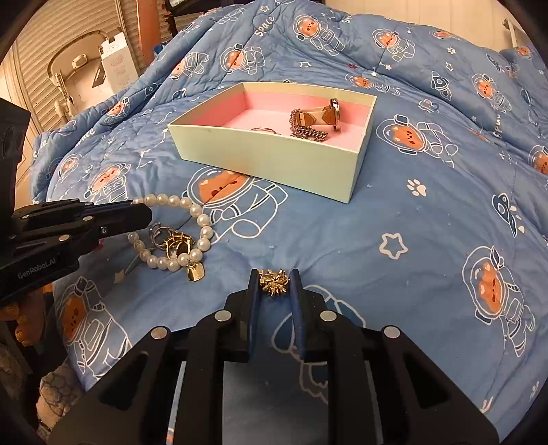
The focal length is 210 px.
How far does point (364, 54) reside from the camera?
32.2 cm

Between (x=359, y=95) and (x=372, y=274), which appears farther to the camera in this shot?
(x=359, y=95)

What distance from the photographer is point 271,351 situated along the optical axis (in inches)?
3.67

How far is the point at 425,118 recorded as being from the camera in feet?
0.686

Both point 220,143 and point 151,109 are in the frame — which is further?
point 151,109

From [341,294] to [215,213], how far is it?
11.5cm

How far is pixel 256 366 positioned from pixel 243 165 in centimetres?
15.9

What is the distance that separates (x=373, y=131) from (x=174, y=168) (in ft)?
0.779

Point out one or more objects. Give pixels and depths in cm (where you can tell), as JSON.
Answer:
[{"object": "pearl bracelet", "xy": [191, 222]}, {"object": "white carton", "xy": [116, 68]}, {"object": "small gold spiky brooch", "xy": [273, 282], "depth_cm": 11.5}, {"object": "tan-strap watch", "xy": [320, 116], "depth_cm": 20.6}]

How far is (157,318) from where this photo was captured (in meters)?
0.110

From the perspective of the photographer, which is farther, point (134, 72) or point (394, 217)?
point (134, 72)

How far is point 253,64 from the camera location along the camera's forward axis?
37.9 cm

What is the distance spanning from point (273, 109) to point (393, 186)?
0.687 ft

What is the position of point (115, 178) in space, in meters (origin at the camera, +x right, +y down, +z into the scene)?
(-0.212, -0.057, 0.221)

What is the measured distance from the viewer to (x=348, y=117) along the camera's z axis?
0.776 ft

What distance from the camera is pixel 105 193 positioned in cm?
20.1

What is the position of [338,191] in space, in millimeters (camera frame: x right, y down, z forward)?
(49, -22, 153)

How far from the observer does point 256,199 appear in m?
0.171
